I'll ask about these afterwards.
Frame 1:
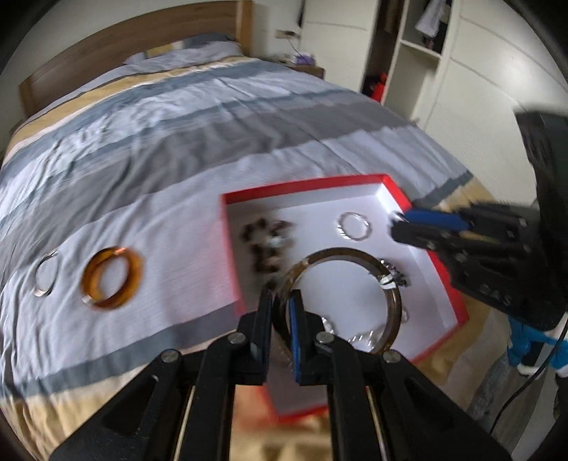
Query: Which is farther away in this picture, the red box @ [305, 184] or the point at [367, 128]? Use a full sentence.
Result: Of the red box @ [305, 184] and the point at [367, 128], the camera is farther from the point at [367, 128].
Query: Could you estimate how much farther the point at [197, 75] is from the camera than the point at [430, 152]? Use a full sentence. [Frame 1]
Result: The depth gap between the point at [430, 152] and the farther point at [197, 75] is 0.324m.
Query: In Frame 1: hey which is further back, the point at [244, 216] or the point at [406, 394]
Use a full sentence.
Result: Of the point at [244, 216] and the point at [406, 394], the camera is farther from the point at [244, 216].
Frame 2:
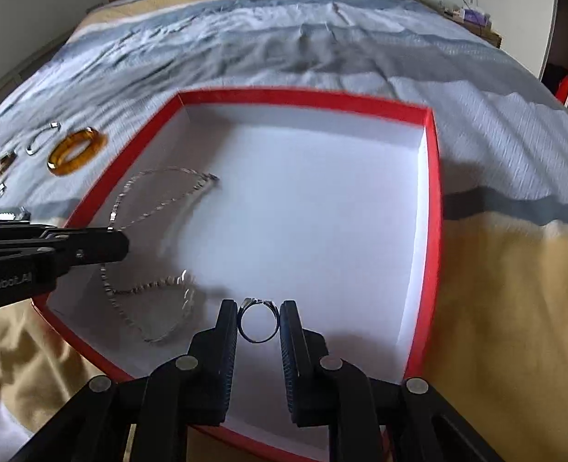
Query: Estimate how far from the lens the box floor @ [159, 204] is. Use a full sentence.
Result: The distance between the lens and the box floor @ [159, 204] is 0.189m.
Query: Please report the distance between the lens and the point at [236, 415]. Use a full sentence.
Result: The camera's distance to the point at [236, 415] comes out to 0.113m.
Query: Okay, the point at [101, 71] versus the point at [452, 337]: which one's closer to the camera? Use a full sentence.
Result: Of the point at [101, 71] and the point at [452, 337], the lower depth value goes to the point at [452, 337].
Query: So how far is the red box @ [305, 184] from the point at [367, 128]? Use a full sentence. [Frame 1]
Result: The point at [367, 128] lies at a distance from the red box @ [305, 184] of about 0.283m.
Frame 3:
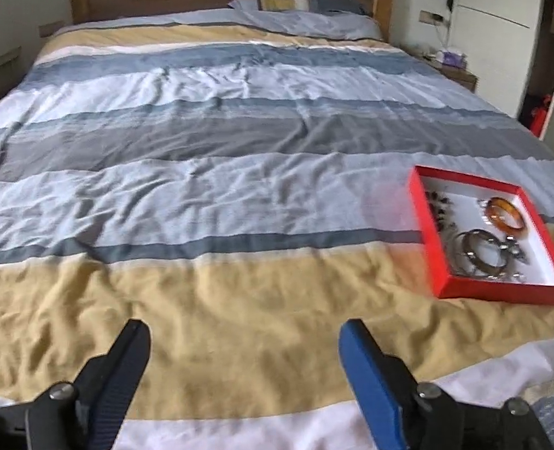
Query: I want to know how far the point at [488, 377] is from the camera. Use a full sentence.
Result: The depth of the point at [488, 377] is 0.245m.
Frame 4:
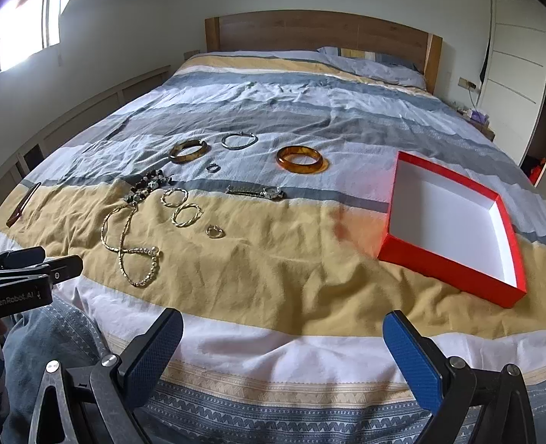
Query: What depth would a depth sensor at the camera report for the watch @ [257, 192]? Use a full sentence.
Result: Relative to the camera, the watch @ [257, 192] sits at a depth of 0.309m.
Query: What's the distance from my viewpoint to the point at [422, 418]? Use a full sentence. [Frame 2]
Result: Judging by eye, the point at [422, 418] is 0.052m from the camera.
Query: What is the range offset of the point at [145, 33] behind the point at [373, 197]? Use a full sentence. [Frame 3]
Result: The distance from the camera to the point at [145, 33] minus the distance to the point at [373, 197] comes out to 0.777m.
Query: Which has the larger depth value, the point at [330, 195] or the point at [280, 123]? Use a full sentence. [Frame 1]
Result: Of the point at [330, 195] and the point at [280, 123], the one with the larger depth is the point at [280, 123].
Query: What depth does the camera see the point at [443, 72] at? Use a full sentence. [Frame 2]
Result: The point at [443, 72] sits 0.283m from the camera.
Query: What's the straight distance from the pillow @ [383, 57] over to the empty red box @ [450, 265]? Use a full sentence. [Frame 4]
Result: Taking depth into account, the pillow @ [383, 57] and the empty red box @ [450, 265] are 1.738m apart.
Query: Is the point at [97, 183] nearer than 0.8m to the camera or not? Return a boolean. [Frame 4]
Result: true
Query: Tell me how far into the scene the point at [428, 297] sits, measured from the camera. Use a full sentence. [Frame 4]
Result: The z-distance from the camera to the point at [428, 297] is 0.189m.
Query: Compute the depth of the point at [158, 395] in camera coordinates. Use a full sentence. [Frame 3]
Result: The range from the camera to the point at [158, 395] is 0.225m.
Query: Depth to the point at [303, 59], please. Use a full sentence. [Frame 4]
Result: The camera's distance to the point at [303, 59] comes out to 1.234m.
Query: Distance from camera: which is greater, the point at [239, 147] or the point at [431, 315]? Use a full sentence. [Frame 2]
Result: Of the point at [239, 147] and the point at [431, 315], the one farther from the camera is the point at [239, 147].
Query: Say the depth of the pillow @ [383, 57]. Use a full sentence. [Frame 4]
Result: Judging by eye, the pillow @ [383, 57] is 1.250m from the camera.
